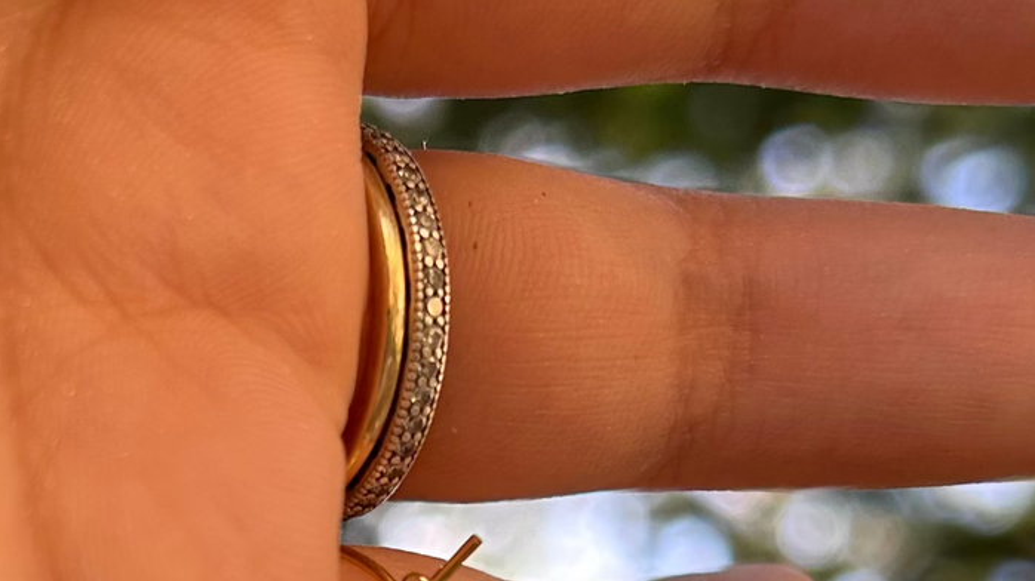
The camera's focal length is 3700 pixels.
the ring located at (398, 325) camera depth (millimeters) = 195
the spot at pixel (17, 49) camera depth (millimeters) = 184
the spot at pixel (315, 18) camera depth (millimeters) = 190
